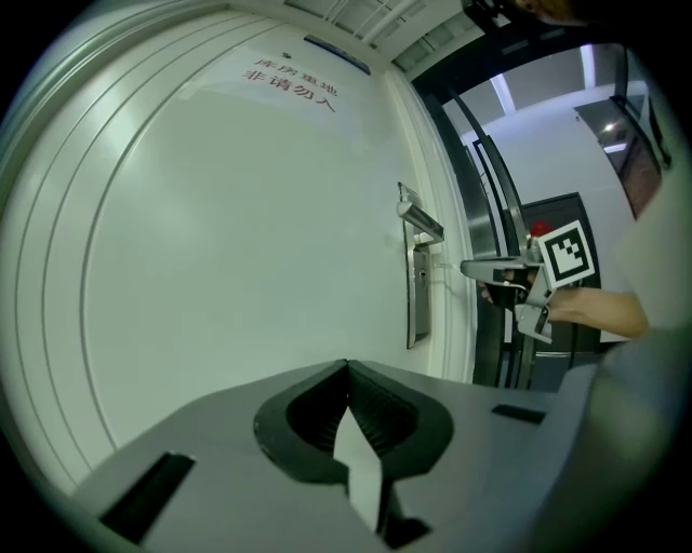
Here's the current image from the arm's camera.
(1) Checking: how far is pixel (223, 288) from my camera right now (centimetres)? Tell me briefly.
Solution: From the viewpoint of this photo, pixel (223, 288) is 13.4 cm away.
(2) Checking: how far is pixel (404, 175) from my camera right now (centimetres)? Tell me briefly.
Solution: From the viewpoint of this photo, pixel (404, 175) is 34.6 cm away.
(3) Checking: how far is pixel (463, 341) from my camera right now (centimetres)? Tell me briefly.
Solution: From the viewpoint of this photo, pixel (463, 341) is 32.6 cm away.
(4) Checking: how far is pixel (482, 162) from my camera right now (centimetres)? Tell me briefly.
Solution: From the viewpoint of this photo, pixel (482, 162) is 106.4 cm away.
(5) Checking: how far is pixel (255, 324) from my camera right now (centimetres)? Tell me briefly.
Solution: From the viewpoint of this photo, pixel (255, 324) is 14.8 cm away.
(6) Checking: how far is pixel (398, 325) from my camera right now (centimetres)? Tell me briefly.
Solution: From the viewpoint of this photo, pixel (398, 325) is 26.4 cm away.
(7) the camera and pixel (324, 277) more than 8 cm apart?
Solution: yes
